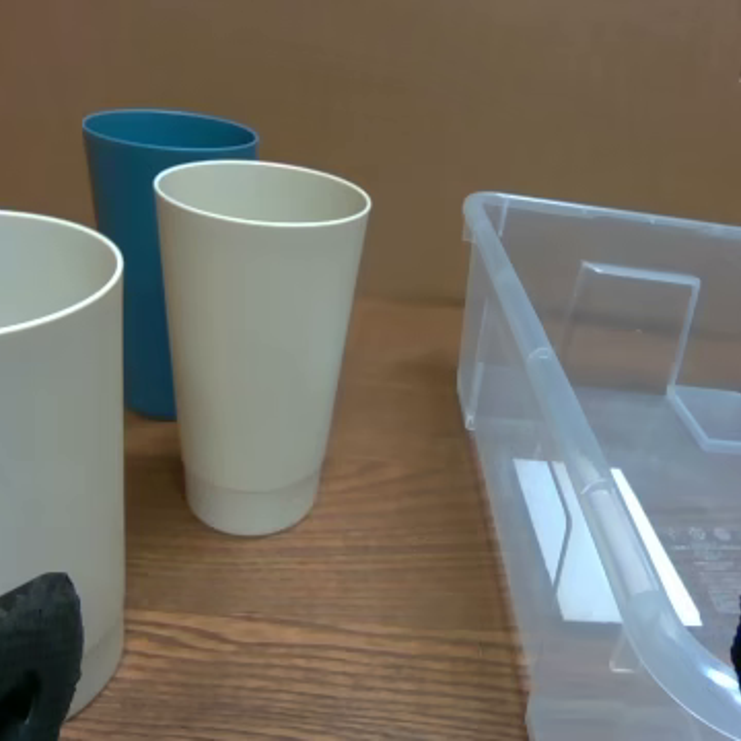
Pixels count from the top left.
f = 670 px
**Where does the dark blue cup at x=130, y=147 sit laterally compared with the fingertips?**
left by 13.3cm

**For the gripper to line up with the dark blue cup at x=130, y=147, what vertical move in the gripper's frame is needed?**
up by 3.0cm

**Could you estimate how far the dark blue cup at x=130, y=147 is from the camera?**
roughly 31.3cm

